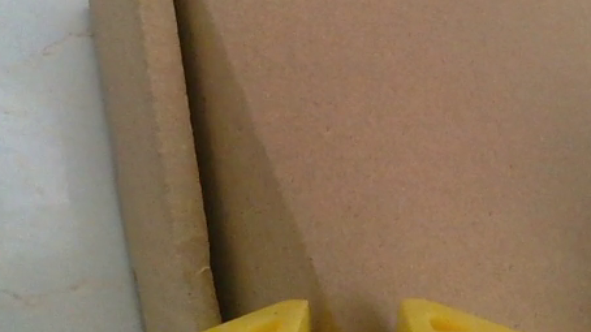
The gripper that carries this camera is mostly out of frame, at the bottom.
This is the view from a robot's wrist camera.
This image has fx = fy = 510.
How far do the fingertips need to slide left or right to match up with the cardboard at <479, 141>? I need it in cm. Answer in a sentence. The side offset from the fingertips to the cardboard at <479, 141> works out to 3.3 cm right.
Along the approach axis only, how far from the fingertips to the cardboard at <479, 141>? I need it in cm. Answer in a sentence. The forward distance from the fingertips along the gripper's axis to the cardboard at <479, 141> is 5.2 cm.
